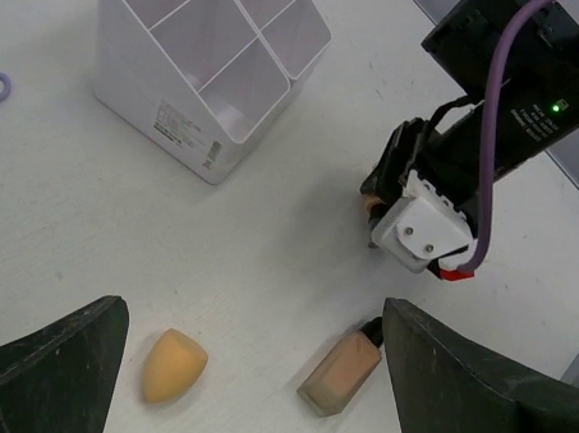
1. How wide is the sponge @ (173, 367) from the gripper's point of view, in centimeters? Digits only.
3.9
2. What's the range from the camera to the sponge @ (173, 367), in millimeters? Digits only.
352
